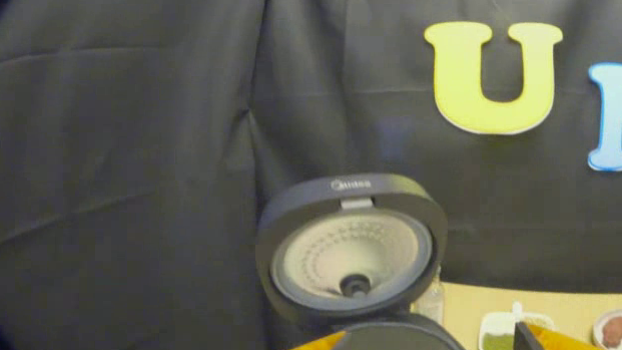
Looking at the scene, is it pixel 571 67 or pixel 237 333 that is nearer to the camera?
pixel 571 67

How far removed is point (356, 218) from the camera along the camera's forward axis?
368mm

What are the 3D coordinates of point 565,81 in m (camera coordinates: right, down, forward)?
(0.606, -0.281, 0.576)

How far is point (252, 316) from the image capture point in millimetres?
960

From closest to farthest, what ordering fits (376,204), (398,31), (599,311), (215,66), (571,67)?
(376,204)
(599,311)
(571,67)
(398,31)
(215,66)

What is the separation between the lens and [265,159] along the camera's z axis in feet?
3.329

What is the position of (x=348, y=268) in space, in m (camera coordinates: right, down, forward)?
(0.045, 0.146, 0.428)

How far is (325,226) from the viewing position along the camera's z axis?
37.1cm

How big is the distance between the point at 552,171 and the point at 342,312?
2.108 feet

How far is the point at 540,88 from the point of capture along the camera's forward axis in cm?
61.1

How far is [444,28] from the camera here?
726mm

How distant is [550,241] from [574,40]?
637 millimetres

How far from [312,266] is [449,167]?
0.542m

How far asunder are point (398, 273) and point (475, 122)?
514mm

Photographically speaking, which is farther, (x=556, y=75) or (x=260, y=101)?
(x=260, y=101)

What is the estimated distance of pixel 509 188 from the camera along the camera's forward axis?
0.703 m

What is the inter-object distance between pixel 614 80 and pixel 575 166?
0.967 ft

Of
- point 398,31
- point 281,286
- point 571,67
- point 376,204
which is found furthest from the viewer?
point 398,31

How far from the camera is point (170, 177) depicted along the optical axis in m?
0.819

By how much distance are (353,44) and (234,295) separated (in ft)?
3.018

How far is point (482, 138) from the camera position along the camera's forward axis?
72.3cm

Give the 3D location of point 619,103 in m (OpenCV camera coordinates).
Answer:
(0.743, -0.222, 0.500)

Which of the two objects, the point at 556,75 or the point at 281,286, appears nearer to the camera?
the point at 281,286
